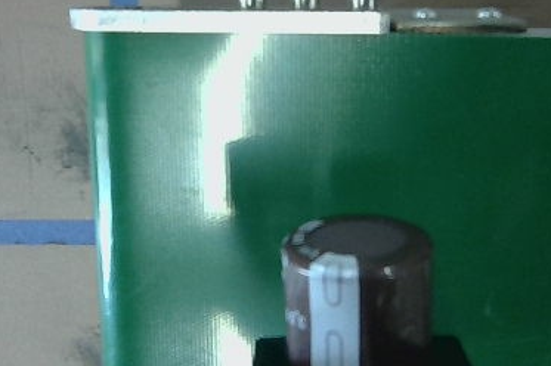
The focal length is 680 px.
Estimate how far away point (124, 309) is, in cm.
18.9
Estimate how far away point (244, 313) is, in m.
0.187
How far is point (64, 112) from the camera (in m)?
0.252
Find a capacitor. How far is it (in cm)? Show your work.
Position in the image: (355, 272)
Endpoints: (288, 351), (430, 351)
Apparent span = 430 − 288 = 142 px
Actual span ≈ 2.8 cm
Depth = focal length × actual span ÷ apparent span = 680 × 2.8 ÷ 142 = 13.4 cm
